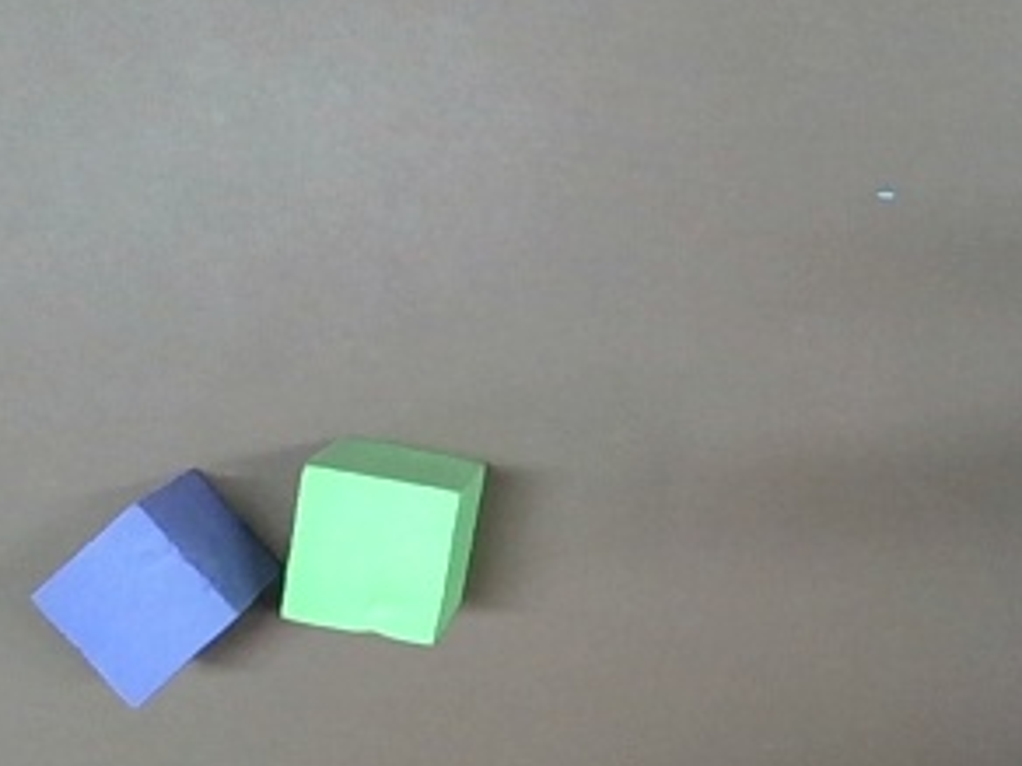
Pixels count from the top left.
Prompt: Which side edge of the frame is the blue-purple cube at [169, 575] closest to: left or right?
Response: left

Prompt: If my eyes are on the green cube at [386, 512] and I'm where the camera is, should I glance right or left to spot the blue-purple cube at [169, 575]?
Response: left

